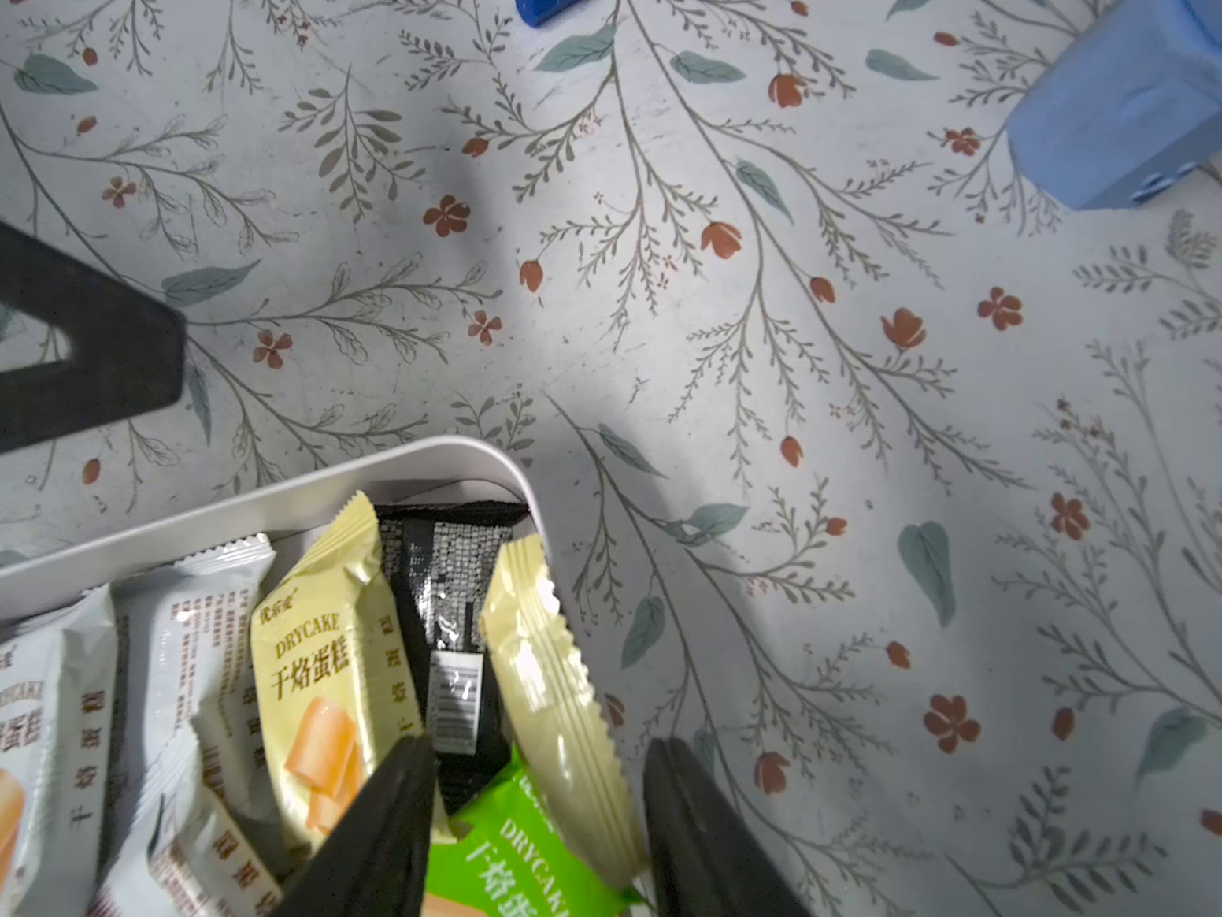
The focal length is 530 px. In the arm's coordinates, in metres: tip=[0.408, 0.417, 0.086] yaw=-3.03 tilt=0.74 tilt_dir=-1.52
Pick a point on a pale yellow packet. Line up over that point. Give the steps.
Pale yellow packet: pixel (560, 726)
Going straight down, the gripper lands at: (547, 763)
Gap right in the image ≈ 0.003 m
Gap up in the image ≈ 0.006 m
Image right, in the arm's axes = (cos(yaw), sin(yaw)) = (cos(-3.03), sin(-3.03)) = (-0.994, -0.111)
Image up, in the arm's axes = (-sin(yaw), cos(yaw)) = (0.111, -0.994)
Move = gap right × image right + gap up × image up = 0.003 × (-0.994, -0.111) + 0.006 × (0.111, -0.994) = (-0.002, -0.006) m
New position = tip + move = (0.408, 0.417) + (-0.002, -0.006) = (0.406, 0.411) m
Length of the move = √((-0.002)² + (-0.006)²) = 0.006 m
Lined up to begin with (within 0.02 m)? 0.006 < 0.02, so yes
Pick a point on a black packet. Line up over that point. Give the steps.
Black packet: pixel (444, 543)
Going straight down, the gripper lands at: (547, 763)
Gap right in the image ≈ -0.027 m
Gap up in the image ≈ 0.044 m
Image right, in the arm's axes = (cos(yaw), sin(yaw)) = (cos(-3.03), sin(-3.03)) = (-0.994, -0.111)
Image up, in the arm's axes = (-sin(yaw), cos(yaw)) = (0.111, -0.994)
Move = gap right × image right + gap up × image up = -0.027 × (-0.994, -0.111) + 0.044 × (0.111, -0.994) = (0.032, -0.041) m
New position = tip + move = (0.408, 0.417) + (0.032, -0.041) = (0.440, 0.376) m
Length of the move = √(0.032² + (-0.041)²) = 0.052 m
Lined up to begin with (within 0.02 m)? 0.052 ≥ 0.02, so no
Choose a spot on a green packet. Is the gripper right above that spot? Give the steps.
Green packet: pixel (512, 891)
Going straight down, the gripper lands at: (547, 763)
Gap right in the image ≈ -0.005 m
Gap up in the image ≈ -0.037 m
Image right, in the arm's axes = (cos(yaw), sin(yaw)) = (cos(-3.03), sin(-3.03)) = (-0.994, -0.111)
Image up, in the arm's axes = (-sin(yaw), cos(yaw)) = (0.111, -0.994)
Move = gap right × image right + gap up × image up = -0.005 × (-0.994, -0.111) + (-0.037) × (0.111, -0.994) = (0.001, 0.037) m
New position = tip + move = (0.408, 0.417) + (0.001, 0.037) = (0.409, 0.454) m
Length of the move = √(0.001² + 0.037²) = 0.037 m
Lined up (within 0.02 m)? 0.037 ≥ 0.02, so no
